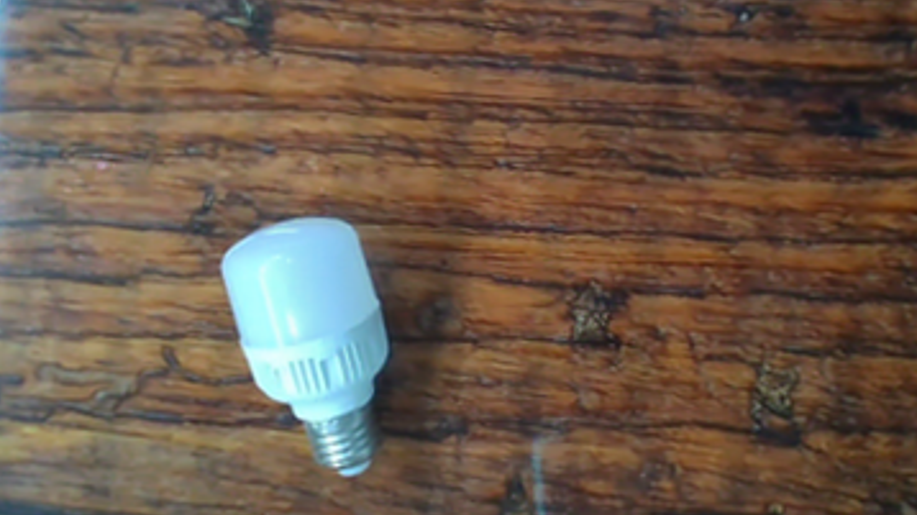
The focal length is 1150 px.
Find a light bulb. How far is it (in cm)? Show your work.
Location: (306, 311)
Edge pixels: (279, 223), (356, 473)
Apparent span = sqrt((356 - 279)^2 + (473 - 223)^2) = 262 px
Real span: about 9.7 cm
Distance from the camera = focal length * real span / apparent span = 1150 * 9.7 / 262 = 42.6 cm
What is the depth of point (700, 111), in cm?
44.9
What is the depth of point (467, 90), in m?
0.45
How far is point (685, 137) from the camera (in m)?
0.45
